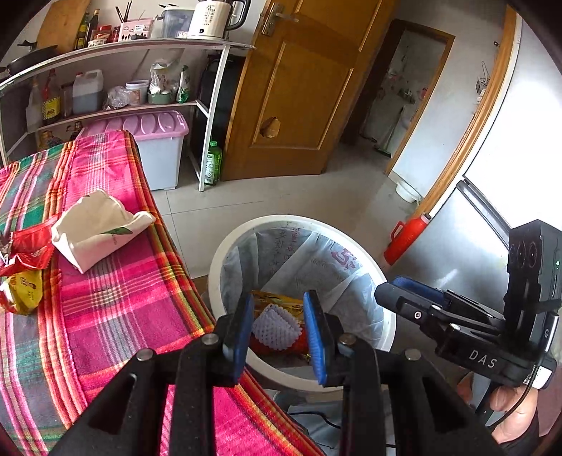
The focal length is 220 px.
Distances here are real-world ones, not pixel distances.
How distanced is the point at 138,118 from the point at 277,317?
3.433 ft

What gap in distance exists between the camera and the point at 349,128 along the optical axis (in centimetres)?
236.3

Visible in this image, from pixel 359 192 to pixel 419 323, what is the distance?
5.286 feet

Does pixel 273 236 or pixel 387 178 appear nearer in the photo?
pixel 273 236

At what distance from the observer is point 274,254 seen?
1.108ft

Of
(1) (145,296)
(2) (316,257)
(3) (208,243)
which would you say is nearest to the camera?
(1) (145,296)

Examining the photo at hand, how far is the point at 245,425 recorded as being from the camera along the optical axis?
9.0cm

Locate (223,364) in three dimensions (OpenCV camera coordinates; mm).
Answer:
(-21, 49, 66)

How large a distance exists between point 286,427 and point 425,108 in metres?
2.47

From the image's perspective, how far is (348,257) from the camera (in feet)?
1.06

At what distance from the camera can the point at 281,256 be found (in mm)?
343

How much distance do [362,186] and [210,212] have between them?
50.03 inches

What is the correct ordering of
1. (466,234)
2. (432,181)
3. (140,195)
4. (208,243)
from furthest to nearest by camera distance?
(432,181), (208,243), (466,234), (140,195)

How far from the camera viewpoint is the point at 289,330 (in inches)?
10.98

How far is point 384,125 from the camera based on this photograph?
2750mm

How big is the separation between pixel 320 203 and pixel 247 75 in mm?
811

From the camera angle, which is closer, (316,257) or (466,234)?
(316,257)

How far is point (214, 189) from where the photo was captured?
1055 millimetres

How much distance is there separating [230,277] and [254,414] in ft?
0.60

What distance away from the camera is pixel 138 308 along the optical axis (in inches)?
4.84

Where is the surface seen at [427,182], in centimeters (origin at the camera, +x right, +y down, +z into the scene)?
(145.9, -47.3, 180.7)

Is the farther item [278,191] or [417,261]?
[278,191]

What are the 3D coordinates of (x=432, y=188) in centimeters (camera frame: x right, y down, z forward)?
(75.5, -20.5, 89.6)
